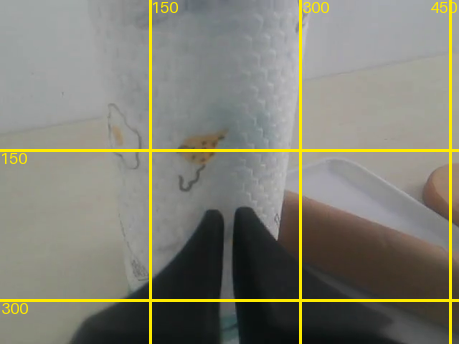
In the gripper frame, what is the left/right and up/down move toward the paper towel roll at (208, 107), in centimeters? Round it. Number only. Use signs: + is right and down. -1, -5
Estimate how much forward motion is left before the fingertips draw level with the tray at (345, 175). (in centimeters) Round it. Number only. 27
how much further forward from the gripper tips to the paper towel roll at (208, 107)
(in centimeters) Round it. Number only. 1
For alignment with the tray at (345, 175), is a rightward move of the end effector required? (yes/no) Yes.
